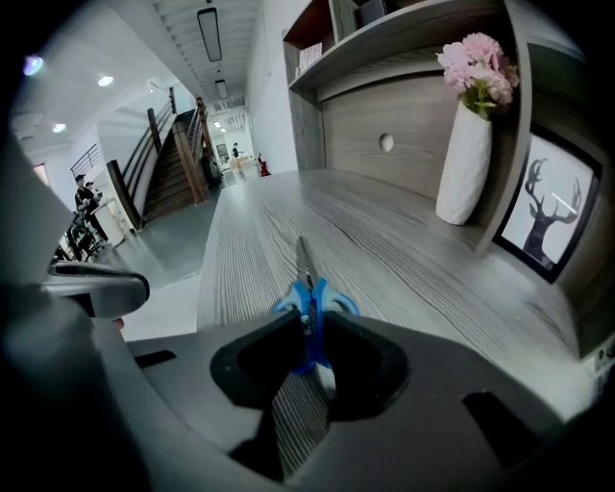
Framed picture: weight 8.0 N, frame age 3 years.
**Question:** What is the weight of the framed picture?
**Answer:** The framed picture weighs 8.0 N.

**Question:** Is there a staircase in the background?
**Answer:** Yes, on the left.

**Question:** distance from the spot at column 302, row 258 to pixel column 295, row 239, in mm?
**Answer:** 38

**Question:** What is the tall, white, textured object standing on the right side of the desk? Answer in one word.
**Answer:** Vase

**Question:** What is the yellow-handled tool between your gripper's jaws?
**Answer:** Its handles are blue, not yellow; it's a pair of scissors.

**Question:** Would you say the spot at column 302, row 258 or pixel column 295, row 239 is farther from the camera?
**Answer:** pixel column 295, row 239

